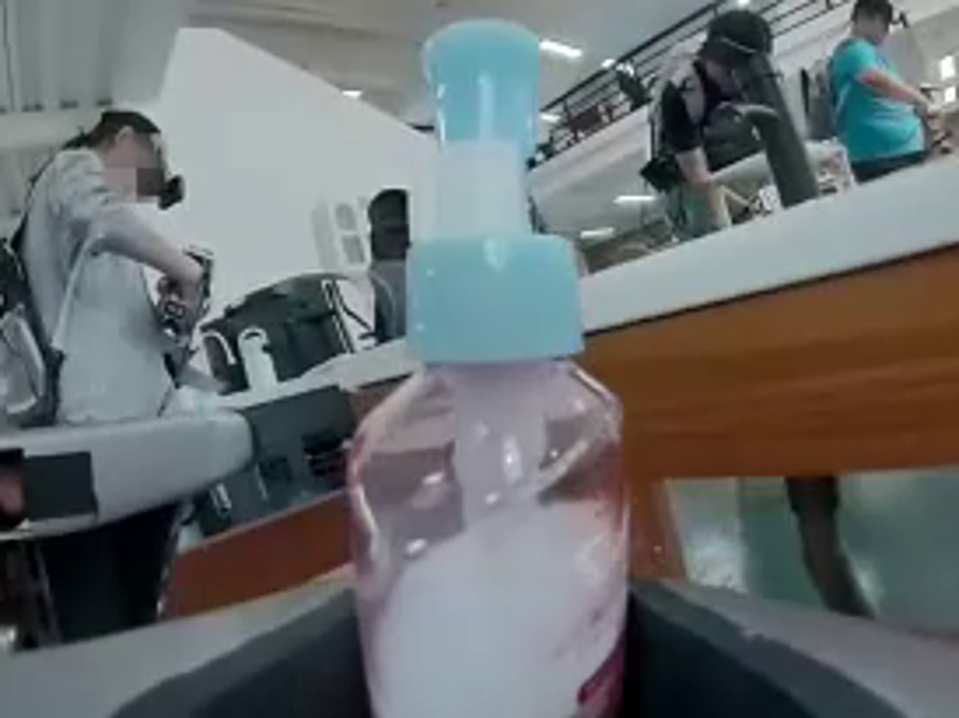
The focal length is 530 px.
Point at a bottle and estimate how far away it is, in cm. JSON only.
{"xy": [484, 478], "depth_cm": 7.2}
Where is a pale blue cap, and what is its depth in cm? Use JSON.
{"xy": [491, 288], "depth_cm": 7.5}
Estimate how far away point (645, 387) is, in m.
0.23
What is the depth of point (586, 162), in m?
6.81
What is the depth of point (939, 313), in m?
0.14
